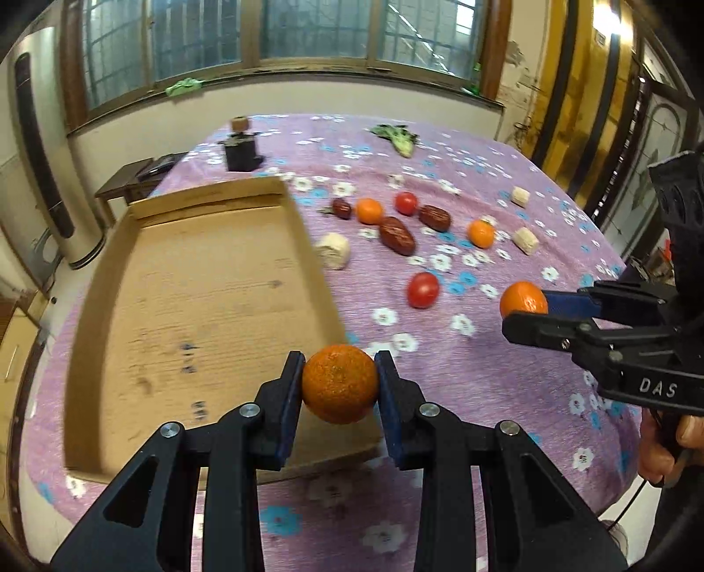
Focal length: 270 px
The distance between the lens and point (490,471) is 6 cm.
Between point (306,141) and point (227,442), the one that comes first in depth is point (227,442).
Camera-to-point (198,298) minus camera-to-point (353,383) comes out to 12 cm.
